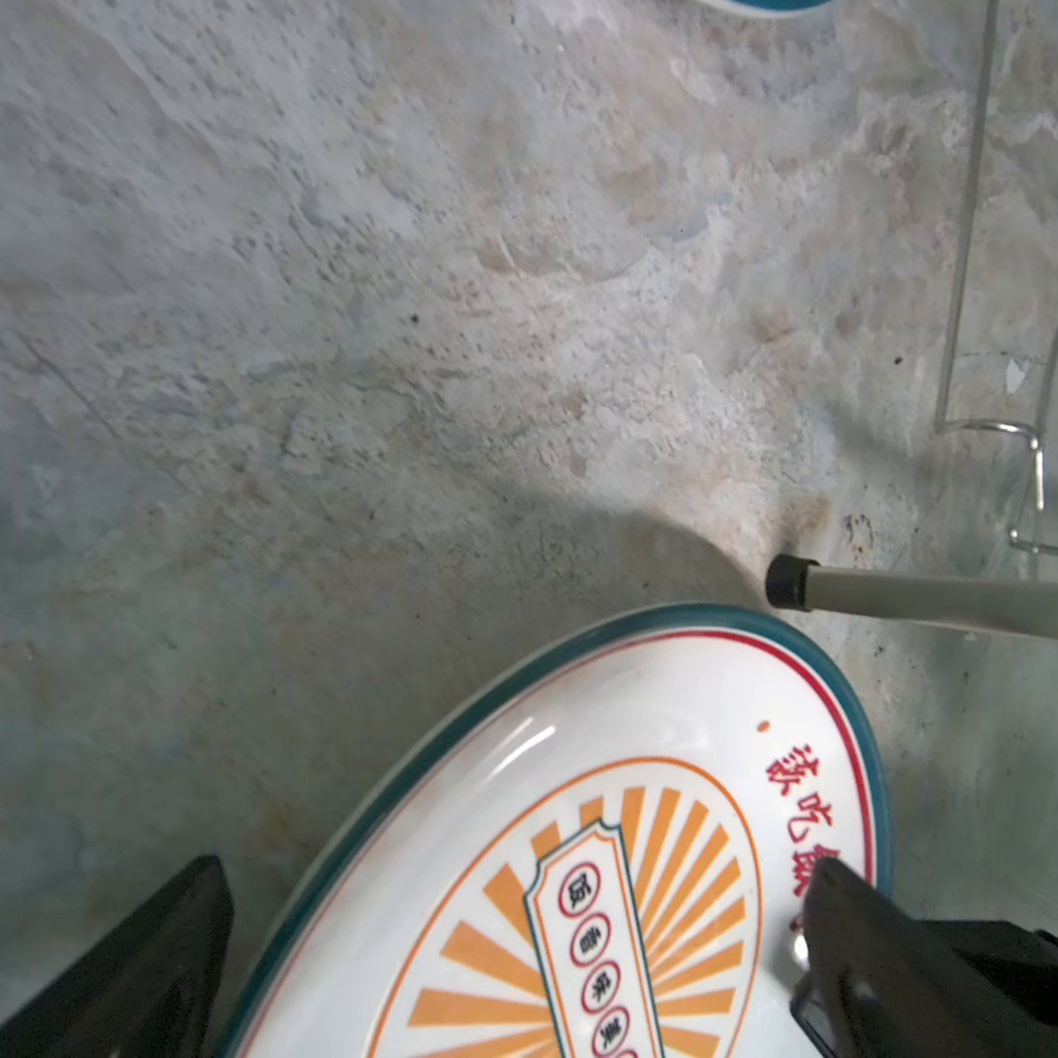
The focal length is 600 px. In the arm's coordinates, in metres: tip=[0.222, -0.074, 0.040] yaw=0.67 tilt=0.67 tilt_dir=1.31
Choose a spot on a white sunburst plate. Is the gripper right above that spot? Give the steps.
White sunburst plate: pixel (550, 897)
Going straight down, the gripper lands at: (457, 826)
Gap right in the picture ≈ 0.026 m
Gap up in the picture ≈ -0.027 m
Picture right, in the arm's axes = (cos(yaw), sin(yaw)) = (cos(0.67), sin(0.67)) = (0.784, 0.621)
Picture up, in the arm's axes = (-sin(yaw), cos(yaw)) = (-0.621, 0.784)
Move = gap right * picture right + gap up * picture up = 0.026 * (0.784, 0.621) + (-0.027) * (-0.621, 0.784) = (0.037, -0.005) m
New position = tip + move = (0.222, -0.074) + (0.037, -0.005) = (0.259, -0.079) m
Distance to move = sqrt(0.037^2 + (-0.005)^2) = 0.037 m
Lined up (within 0.02 m)? 0.037 >= 0.02, so no
